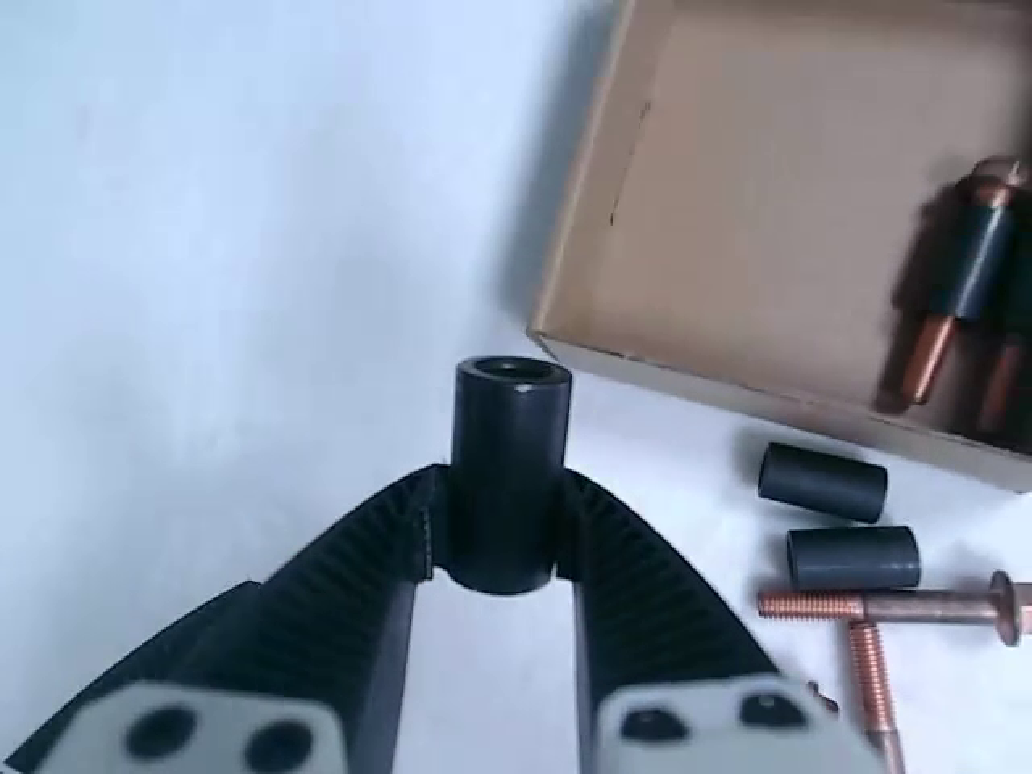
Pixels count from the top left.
Query: the black sleeve how wide
In meters, please. Roughly is fine. Just the number.
Result: 0.02
Query: what length is the black sleeve
In meters, please. Roughly is fine. Just the number.
Result: 0.04
Query: Which sits closer to the camera, the cardboard box or the black sleeve, in this frame?
Result: black sleeve
